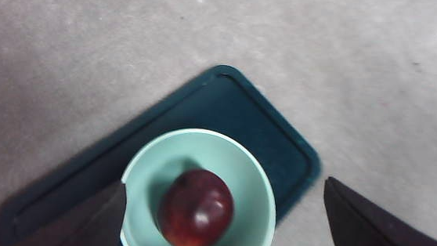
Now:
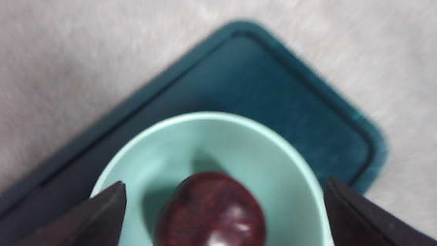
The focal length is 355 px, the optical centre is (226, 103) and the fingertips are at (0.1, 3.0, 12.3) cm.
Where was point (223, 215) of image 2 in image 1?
[207, 195]
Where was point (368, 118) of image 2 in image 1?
[309, 144]
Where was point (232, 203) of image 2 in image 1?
[213, 188]
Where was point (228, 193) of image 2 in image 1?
[211, 182]
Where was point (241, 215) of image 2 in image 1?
[219, 196]
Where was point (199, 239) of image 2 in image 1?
[191, 209]
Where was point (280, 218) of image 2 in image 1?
[243, 206]
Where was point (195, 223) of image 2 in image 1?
[189, 198]
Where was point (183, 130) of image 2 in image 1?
[180, 141]
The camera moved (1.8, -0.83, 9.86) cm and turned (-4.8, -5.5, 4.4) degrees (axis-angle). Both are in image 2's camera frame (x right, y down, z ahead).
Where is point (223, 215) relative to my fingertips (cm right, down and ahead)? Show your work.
Match in image 1: (207, 195)
Lens distortion: small
Without the rotation = (207, 195) rotated by (4.8, 5.5, -4.4) degrees = (247, 164)
Shift in y = 164 - 215 = -51 px
Pixels from centre = 164 - 103 = 61 px
Depth = (focal length * move down - pixels from centre * move ahead) / shift = (355 * (-0.83) - 61 * 9.86) / (-51) = (-294.65 - 601.46) / (-51) = -896.11 / (-51) = 17.6 cm
Right of the camera = (x - centre x) * depth / focal length = (223 - 226) * 17.6 / 355 = -0.1 cm
Down from the camera = (y - centre y) * depth / focal length = (215 - 103) * 17.6 / 355 = 5.6 cm
From the fingertips = (right, down, depth) - fingertips = (-0.1, 5.6, 17.6) - (0.1, 3.0, 12.3) = (-0.2, 2.6, 5.3) cm
Between the fingers? no
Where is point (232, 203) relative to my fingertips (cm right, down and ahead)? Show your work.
Match in image 1: (213, 188)
Lens distortion: small
Without the rotation = (213, 188) rotated by (4.8, 5.5, -4.4) degrees = (252, 157)
Shift in y = 157 - 203 = -46 px
Pixels from centre = 157 - 103 = 54 px
Depth = (focal length * move down - pixels from centre * move ahead) / shift = (355 * (-0.83) - 54 * 9.86) / (-46) = (-294.65 - 532.44) / (-46) = -827.09 / (-46) = 18.0 cm
Right of the camera = (x - centre x) * depth / focal length = (232 - 226) * 18.0 / 355 = 0.3 cm
Down from the camera = (y - centre y) * depth / focal length = (203 - 103) * 18.0 / 355 = 5.1 cm
From the fingertips = (right, down, depth) - fingertips = (0.3, 5.1, 18.0) - (0.1, 3.0, 12.3) = (0.2, 2.1, 5.7) cm
Between the fingers? no
